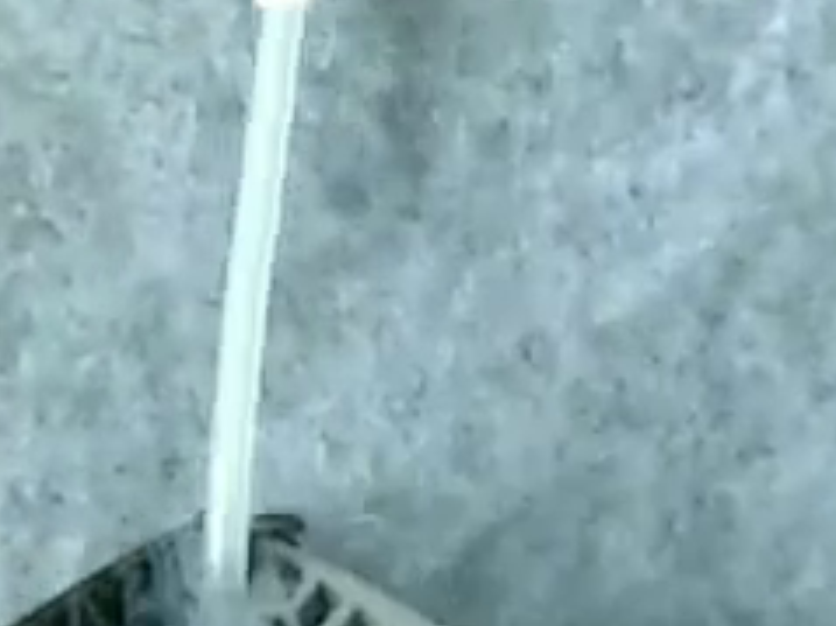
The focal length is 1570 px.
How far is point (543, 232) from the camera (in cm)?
12.1
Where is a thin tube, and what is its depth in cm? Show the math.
Pixel: (232, 442)
Opposite edges: (218, 600), (280, 8)
Apparent size = √((280 - 218)² + (600 - 8)²) = 595 px
True size ≈ 4.6 cm
Distance = focal length × true size / apparent size = 1570 × 4.6 / 595 = 12.1 cm
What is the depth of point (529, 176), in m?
0.121
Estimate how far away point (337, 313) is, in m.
0.124
